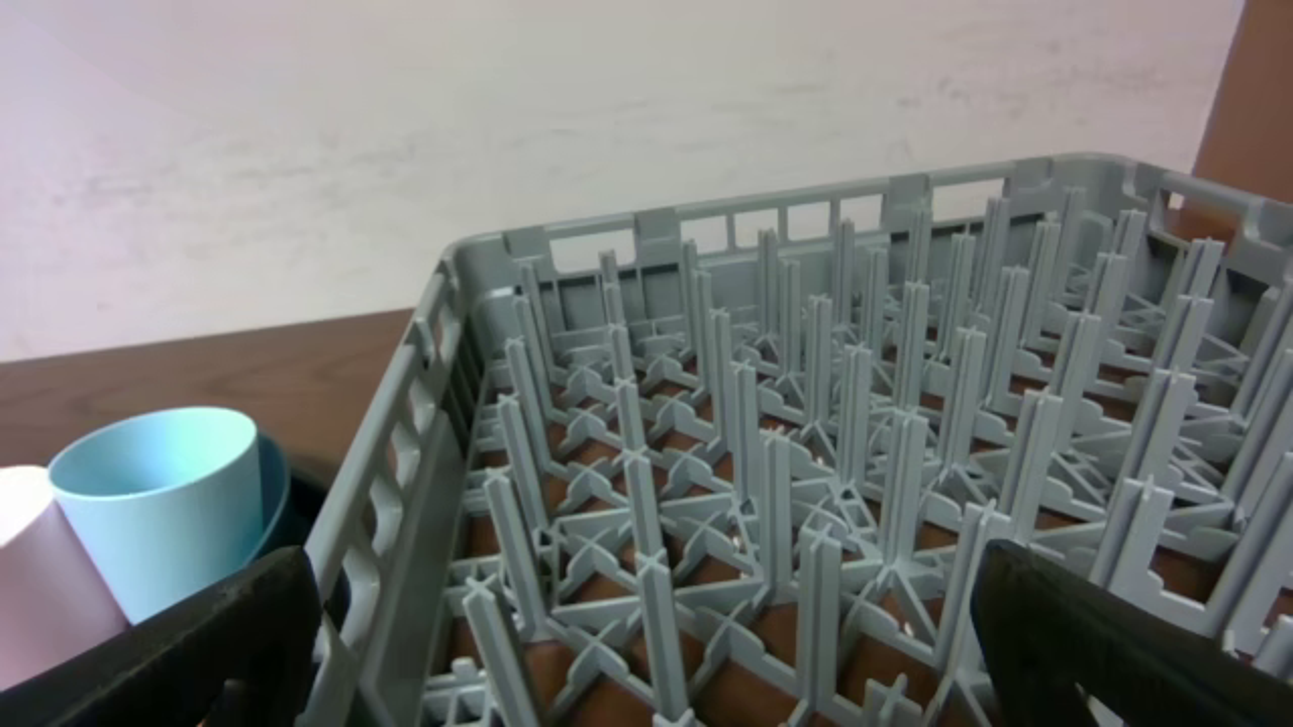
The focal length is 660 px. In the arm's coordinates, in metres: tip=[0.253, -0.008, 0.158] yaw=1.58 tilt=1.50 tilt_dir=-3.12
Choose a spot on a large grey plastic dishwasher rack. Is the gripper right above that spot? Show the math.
Large grey plastic dishwasher rack: at (1003, 374)
Spot straight below the gripper: below the picture
Error right in the picture ≈ 0.193 m
Error up in the picture ≈ 0.269 m
Picture right, in the arm's axes = (cos(yaw), sin(yaw)) = (cos(1.58), sin(1.58)) = (-0.009, 1.000)
Picture up, in the arm's axes = (-sin(yaw), cos(yaw)) = (-1.000, -0.009)
Move = error right · picture right + error up · picture up = 0.193 · (-0.009, 1.000) + 0.269 · (-1.000, -0.009) = (-0.271, 0.191) m
Target = tip + move = (0.253, -0.008) + (-0.271, 0.191) = (-0.018, 0.183) m
Distance to move = √((-0.271)² + 0.191²) = 0.332 m
Lined up (within 0.02 m)? 0.332 ≥ 0.02, so no
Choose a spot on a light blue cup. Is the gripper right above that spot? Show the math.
Light blue cup: at (158, 552)
Spot straight below the gripper: below the picture
Error right in the picture ≈ -0.214 m
Error up in the picture ≈ 0.127 m
Picture right, in the arm's axes = (cos(yaw), sin(yaw)) = (cos(1.58), sin(1.58)) = (-0.009, 1.000)
Picture up, in the arm's axes = (-sin(yaw), cos(yaw)) = (-1.000, -0.009)
Move = error right · picture right + error up · picture up = -0.214 · (-0.009, 1.000) + 0.127 · (-1.000, -0.009) = (-0.125, -0.215) m
Target = tip + move = (0.253, -0.008) + (-0.125, -0.215) = (0.128, -0.223) m
Distance to move = √((-0.125)² + (-0.215)²) = 0.249 m
Lined up (within 0.02 m)? 0.249 ≥ 0.02, so no
